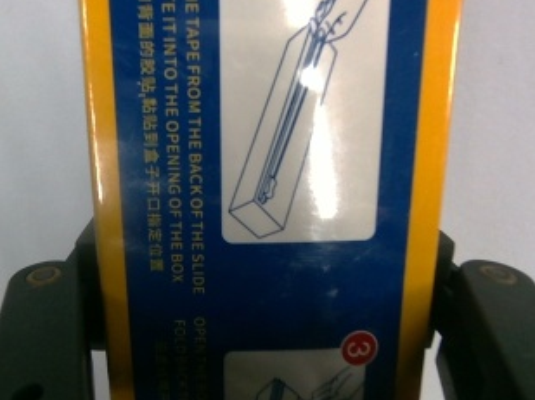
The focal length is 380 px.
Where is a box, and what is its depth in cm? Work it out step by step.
Location: (269, 92)
Edges: (94, 195), (440, 195)
Size in the image = 440 - 94 = 346 px
Physical size ≈ 6.4 cm
Distance = focal length * physical size / size in the image = 380 * 6.4 / 346 = 7.0 cm
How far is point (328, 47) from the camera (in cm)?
6.3
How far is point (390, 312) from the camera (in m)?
0.073
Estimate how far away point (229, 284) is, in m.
0.071
